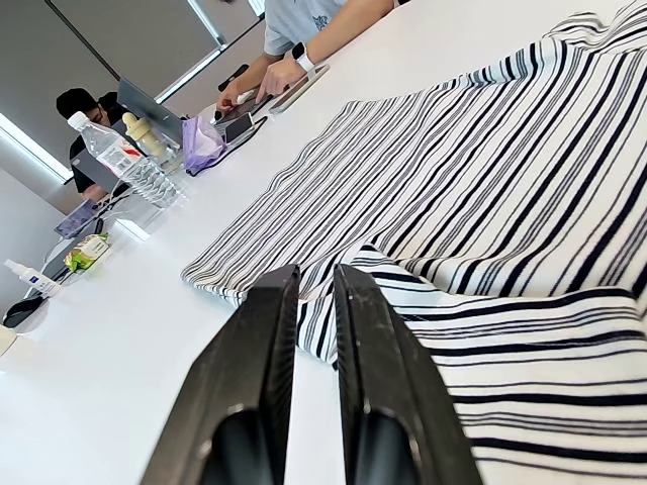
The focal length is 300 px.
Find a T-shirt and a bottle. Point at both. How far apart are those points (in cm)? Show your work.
T-shirt: at (293, 20), depth ≈ 96.7 cm
Bottle: at (106, 146), depth ≈ 55.4 cm
Gap in the image plane ≈ 62.2 cm
Depth gap = 96.7 - 55.4 = 41.3 cm
Distance = sqrt(gap in the image plane^2 + depth gap^2) = sqrt(62.2^2 + 41.3^2) = 74.7 cm
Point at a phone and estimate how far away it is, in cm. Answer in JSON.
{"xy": [301, 86], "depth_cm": 67.2}
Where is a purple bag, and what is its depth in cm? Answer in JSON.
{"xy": [205, 146], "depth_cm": 66.4}
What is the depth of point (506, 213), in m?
0.17
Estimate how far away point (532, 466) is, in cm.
10.0
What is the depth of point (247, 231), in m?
0.35
